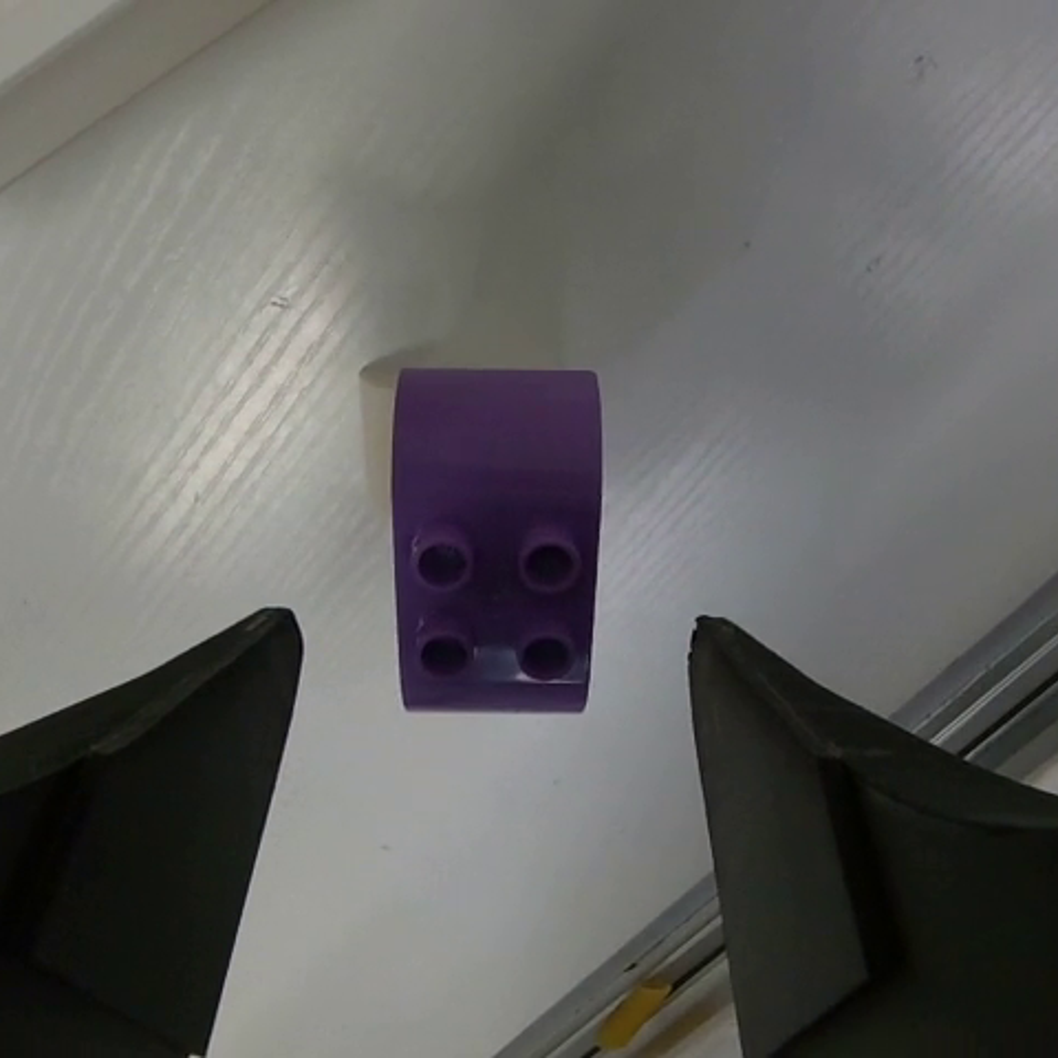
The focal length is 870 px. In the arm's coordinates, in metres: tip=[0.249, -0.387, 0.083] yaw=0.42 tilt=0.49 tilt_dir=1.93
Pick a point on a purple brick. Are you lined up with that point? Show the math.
Purple brick: pixel (497, 461)
Going straight down, the gripper lands at: (482, 633)
Gap right in the picture ≈ 0.002 m
Gap up in the picture ≈ 0.033 m
Picture right, in the arm's axes = (cos(yaw), sin(yaw)) = (cos(0.42), sin(0.42)) = (0.913, 0.408)
Picture up, in the arm's axes = (-sin(yaw), cos(yaw)) = (-0.408, 0.913)
Move = gap right × picture right + gap up × picture up = 0.002 × (0.913, 0.408) + 0.033 × (-0.408, 0.913) = (-0.012, 0.031) m
New position = tip + move = (0.249, -0.387) + (-0.012, 0.031) = (0.237, -0.356) m
Length of the move = √((-0.012)² + 0.031²) = 0.033 m
Lined up (within 0.02 m)? 0.033 ≥ 0.02, so no
